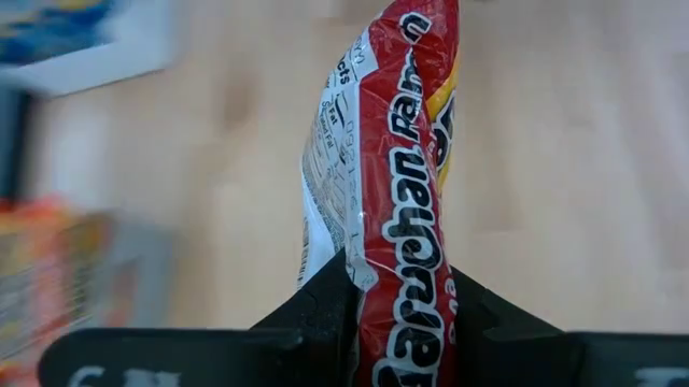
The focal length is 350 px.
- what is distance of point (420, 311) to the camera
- That's 6.6 centimeters.
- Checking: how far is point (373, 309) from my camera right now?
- The depth is 6.7 centimeters.
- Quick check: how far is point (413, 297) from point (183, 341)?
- The distance is about 4.3 centimeters.
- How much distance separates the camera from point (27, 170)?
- Somewhere near 40.4 centimeters.
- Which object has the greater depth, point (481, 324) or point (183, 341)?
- I think point (481, 324).
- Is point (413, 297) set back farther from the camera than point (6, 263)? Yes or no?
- no
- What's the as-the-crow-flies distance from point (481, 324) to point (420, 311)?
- Somewhere around 1.1 centimeters.
